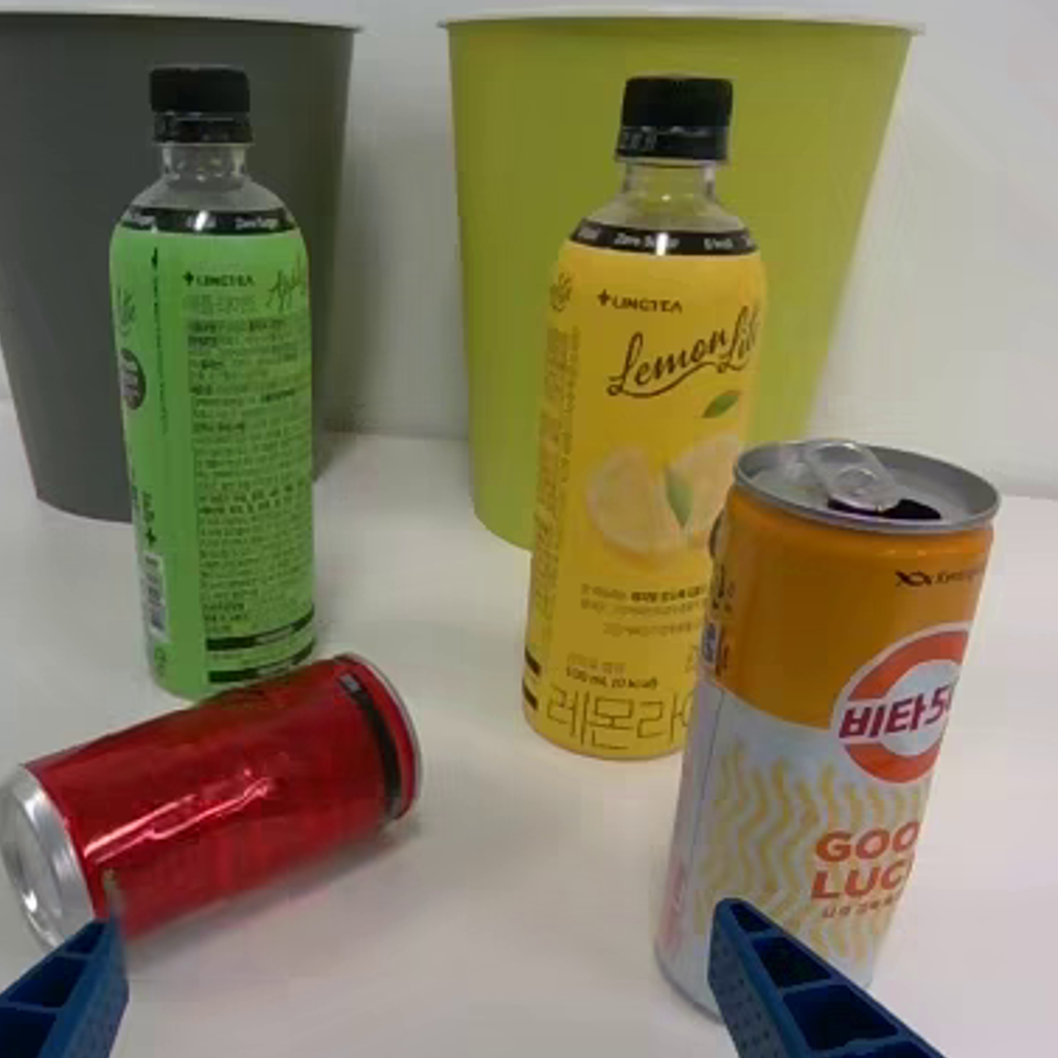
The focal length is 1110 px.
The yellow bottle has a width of 59 millimetres.
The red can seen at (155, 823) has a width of 48 millimetres.
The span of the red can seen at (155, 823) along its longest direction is 110 millimetres.
